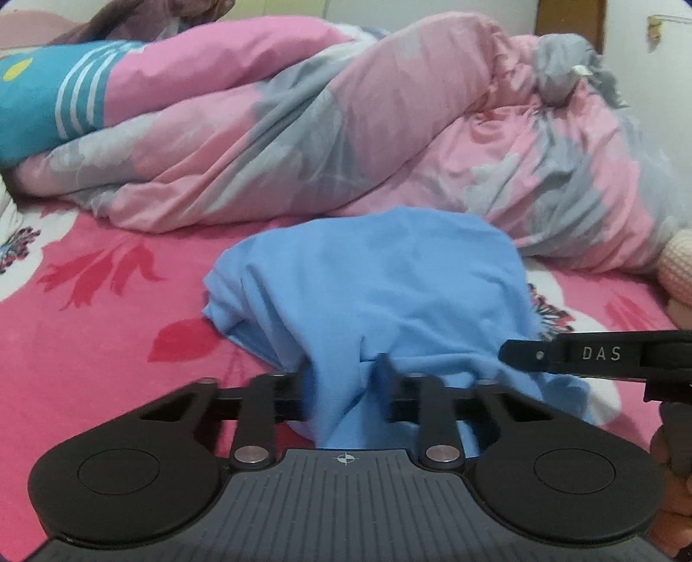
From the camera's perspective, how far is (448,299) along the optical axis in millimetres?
181

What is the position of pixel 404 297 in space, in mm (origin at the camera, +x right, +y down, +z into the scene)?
(32, 7, 178)

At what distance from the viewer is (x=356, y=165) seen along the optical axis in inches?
12.65

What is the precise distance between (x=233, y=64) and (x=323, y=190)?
215 mm

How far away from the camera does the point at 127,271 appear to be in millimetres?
231

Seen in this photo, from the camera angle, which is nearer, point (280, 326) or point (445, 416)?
point (445, 416)

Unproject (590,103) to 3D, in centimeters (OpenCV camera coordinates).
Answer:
(40.3, -30.3, 36.0)

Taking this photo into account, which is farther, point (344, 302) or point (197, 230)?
point (197, 230)

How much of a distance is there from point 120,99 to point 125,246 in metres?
0.18

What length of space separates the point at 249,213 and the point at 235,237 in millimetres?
27

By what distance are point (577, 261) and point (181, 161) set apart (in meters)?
0.49

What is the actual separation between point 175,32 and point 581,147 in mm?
921

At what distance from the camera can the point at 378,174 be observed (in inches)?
13.34

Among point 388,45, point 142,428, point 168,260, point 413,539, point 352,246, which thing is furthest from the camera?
point 388,45

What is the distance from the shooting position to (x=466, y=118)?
0.38 m

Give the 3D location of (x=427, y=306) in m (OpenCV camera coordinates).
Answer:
(0.044, 0.012, 0.176)

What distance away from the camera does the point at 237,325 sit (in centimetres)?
19.3

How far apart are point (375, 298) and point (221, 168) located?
20.1 centimetres

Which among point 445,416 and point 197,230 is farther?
point 197,230

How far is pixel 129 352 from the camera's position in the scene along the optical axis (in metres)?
0.17

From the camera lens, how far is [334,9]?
1.58 meters

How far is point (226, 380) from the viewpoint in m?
0.17

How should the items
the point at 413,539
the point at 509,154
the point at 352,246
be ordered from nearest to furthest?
the point at 413,539, the point at 352,246, the point at 509,154
